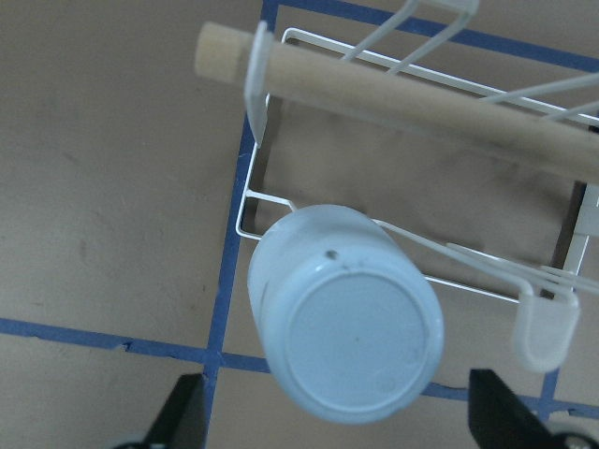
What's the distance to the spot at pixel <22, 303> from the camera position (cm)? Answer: 27.9 cm
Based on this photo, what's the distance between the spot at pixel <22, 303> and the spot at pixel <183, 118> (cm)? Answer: 15.8 cm
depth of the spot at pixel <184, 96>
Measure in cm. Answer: 27.4 cm
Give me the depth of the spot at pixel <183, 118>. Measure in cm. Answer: 27.5 cm
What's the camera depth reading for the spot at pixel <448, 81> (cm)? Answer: 28.0 cm
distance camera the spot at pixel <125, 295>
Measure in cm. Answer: 28.2 cm
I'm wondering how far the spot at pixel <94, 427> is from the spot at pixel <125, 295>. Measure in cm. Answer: 9.2 cm
